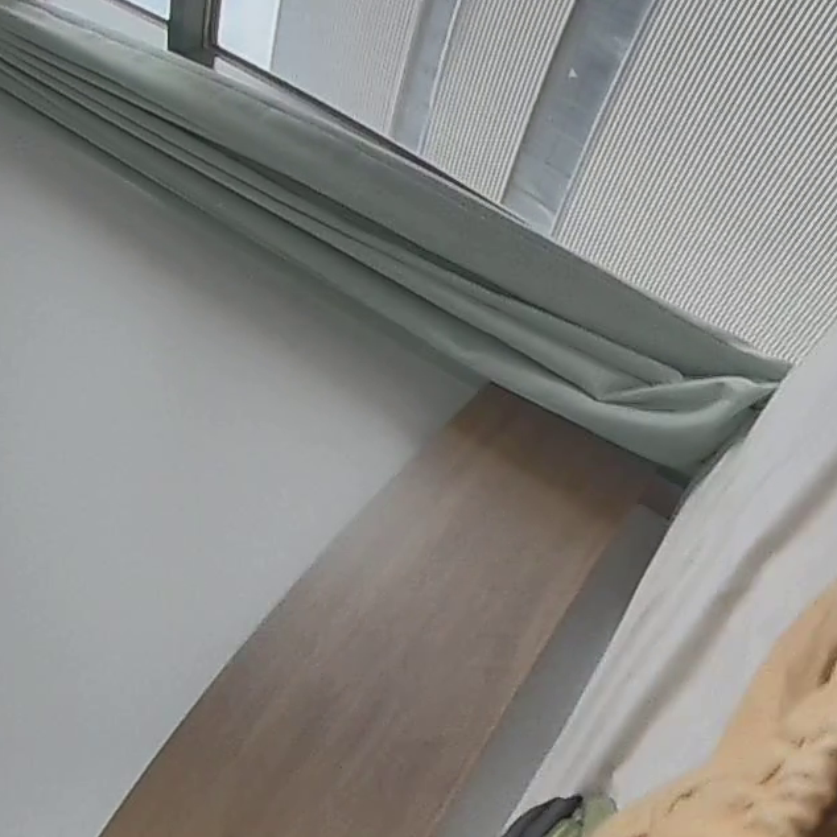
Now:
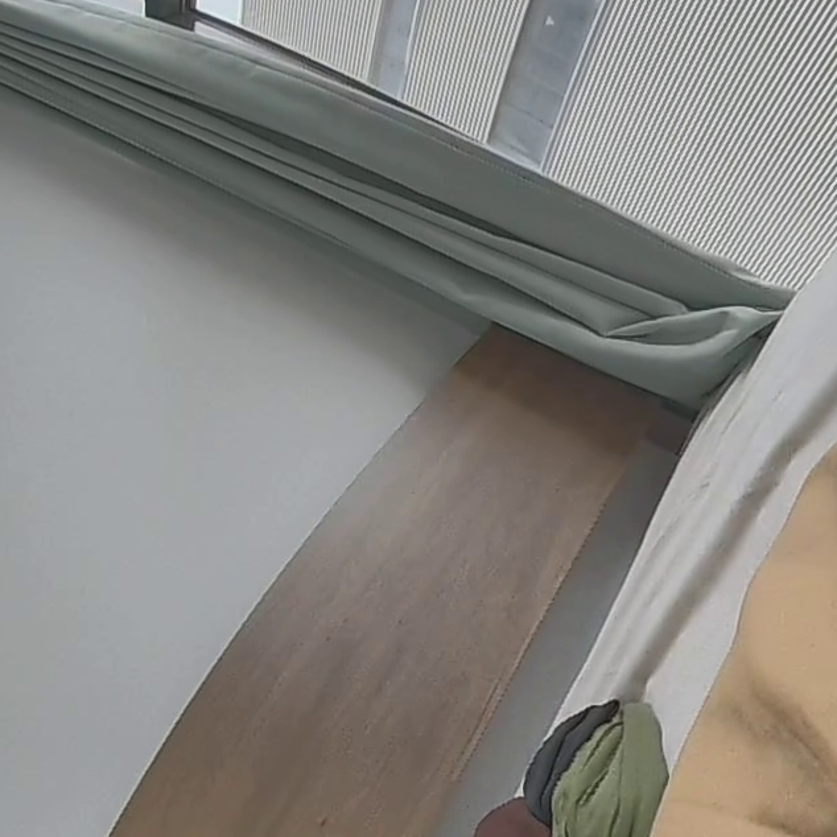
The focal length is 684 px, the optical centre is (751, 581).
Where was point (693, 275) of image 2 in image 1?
[691, 344]
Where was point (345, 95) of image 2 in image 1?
[356, 145]
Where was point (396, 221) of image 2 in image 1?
[400, 272]
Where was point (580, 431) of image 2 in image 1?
[572, 493]
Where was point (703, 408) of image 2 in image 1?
[693, 478]
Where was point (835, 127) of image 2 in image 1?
out of view
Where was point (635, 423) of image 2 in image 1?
[627, 487]
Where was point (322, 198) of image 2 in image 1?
[329, 244]
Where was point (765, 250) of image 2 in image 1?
[766, 318]
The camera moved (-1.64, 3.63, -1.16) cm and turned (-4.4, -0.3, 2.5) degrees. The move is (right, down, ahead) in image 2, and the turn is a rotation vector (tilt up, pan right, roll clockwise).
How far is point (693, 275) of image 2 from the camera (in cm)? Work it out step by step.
In image 1: (691, 344)
Lens distortion: too large to triangulate
Depth ~ 113.1 cm
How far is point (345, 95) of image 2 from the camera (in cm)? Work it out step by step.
In image 1: (356, 145)
Lens distortion: too large to triangulate
Depth ~ 96.3 cm
